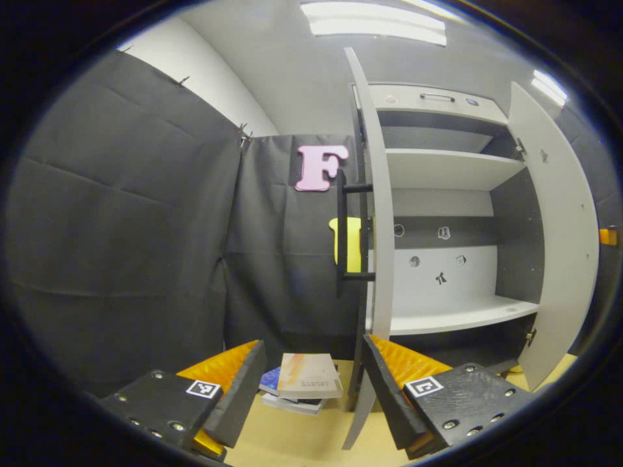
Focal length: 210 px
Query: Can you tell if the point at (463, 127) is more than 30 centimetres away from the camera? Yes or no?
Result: Yes
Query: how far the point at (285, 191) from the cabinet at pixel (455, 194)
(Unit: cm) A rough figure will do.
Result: 85 centimetres
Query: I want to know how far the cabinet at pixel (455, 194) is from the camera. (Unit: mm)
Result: 633 millimetres
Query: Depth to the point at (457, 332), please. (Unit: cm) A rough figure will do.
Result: 49 centimetres
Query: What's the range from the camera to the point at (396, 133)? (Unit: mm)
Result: 593 millimetres
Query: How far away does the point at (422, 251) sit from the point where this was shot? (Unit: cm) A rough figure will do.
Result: 64 centimetres
